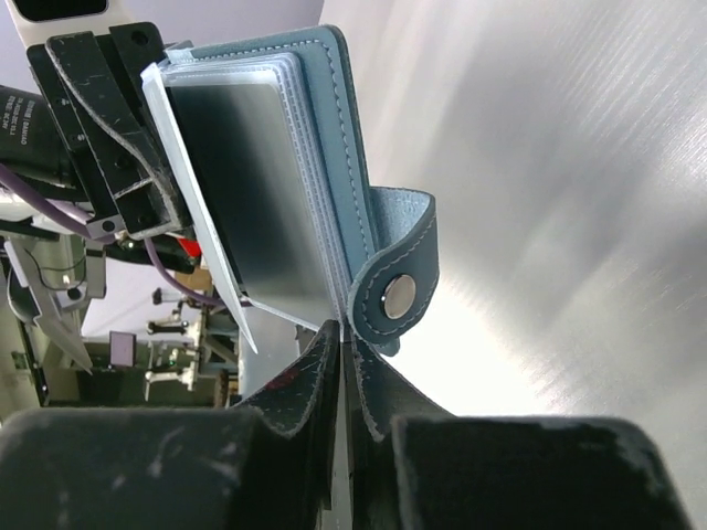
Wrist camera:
farther of the black credit card near 243,187 and the inner leaves near 305,166: the black credit card
lens-to-card holder near 331,133 distance: 111 millimetres
point 316,210 distance to camera: 122 millimetres
point 533,69 depth: 169 millimetres
closer to camera (point 634,262 vs point 569,511): point 569,511
point 276,268 depth estimate: 155 millimetres
camera range gap point 40,319 over point 572,115: 584 millimetres
